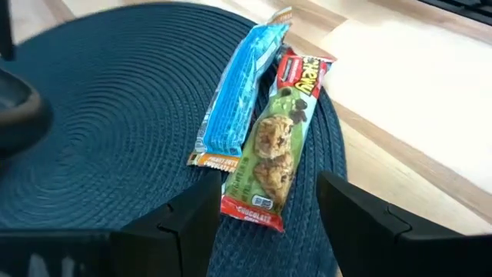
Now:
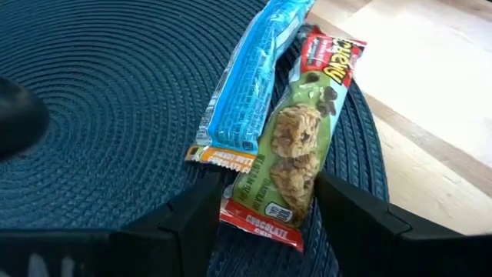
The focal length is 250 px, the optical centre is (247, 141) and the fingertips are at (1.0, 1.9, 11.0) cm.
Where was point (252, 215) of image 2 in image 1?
[242, 206]
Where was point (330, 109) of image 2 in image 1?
[301, 117]
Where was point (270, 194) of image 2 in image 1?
[255, 188]
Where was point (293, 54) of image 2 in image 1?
[273, 72]
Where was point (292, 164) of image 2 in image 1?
[271, 163]
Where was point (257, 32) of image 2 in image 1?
[240, 58]
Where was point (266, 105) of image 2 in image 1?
[248, 118]
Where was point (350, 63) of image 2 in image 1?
[319, 77]
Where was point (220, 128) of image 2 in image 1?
[212, 138]
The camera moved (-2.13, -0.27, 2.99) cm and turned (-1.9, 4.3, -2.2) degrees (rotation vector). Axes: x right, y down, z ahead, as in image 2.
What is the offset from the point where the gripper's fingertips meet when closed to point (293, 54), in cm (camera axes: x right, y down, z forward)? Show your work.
Same point in image 1: (273, 72)
Lens distortion: small
Corrected for the turn = (273, 72) rotated by (1.9, -4.3, 2.2) degrees = (257, 64)
Shift in x = 257 − 293 = -36 px
Pixels from centre = 257 − 247 = 10 px
Depth = (focal length × move right − pixels from centre × move ahead) / shift = (250 × (-2.13) − 10 × 2.99) / (-36) = (-532.5 − 29.9) / (-36) = -562.4 / (-36) = 15.6 cm
Right of the camera = (x − centre x) × depth / focal length = (293 − 247) × 15.6 / 250 = 2.9 cm
Down from the camera = (y − centre y) × depth / focal length = (54 − 141) × 15.6 / 250 = -5.4 cm
From the fingertips = (right, down, depth) − fingertips = (2.9, -5.4, 15.6) − (1.0, 1.9, 11.0) = (1.9, -7.3, 4.6) cm
Between the fingers? no
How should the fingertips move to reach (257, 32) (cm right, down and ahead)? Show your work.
Same point in image 1: (240, 58)
Lens distortion: small
Corrected for the turn = (240, 58) rotated by (1.9, -4.3, 2.2) degrees = (224, 48)
Shift in x = 224 − 257 = -33 px
Pixels from centre = 224 − 247 = -23 px
Depth = (focal length × move right − pixels from centre × move ahead) / shift = (250 × (-2.13) − (-23) × 2.99) / (-33) = (-532.5 − (-68.77)) / (-33) = -463.73 / (-33) = 14.1 cm
Right of the camera = (x − centre x) × depth / focal length = (257 − 247) × 14.1 / 250 = 0.6 cm
Down from the camera = (y − centre y) × depth / focal length = (32 − 141) × 14.1 / 250 = -6.1 cm
From the fingertips = (right, down, depth) − fingertips = (0.6, -6.1, 14.1) − (1.0, 1.9, 11.0) = (-0.4, -8.0, 3.1) cm
Between the fingers? no
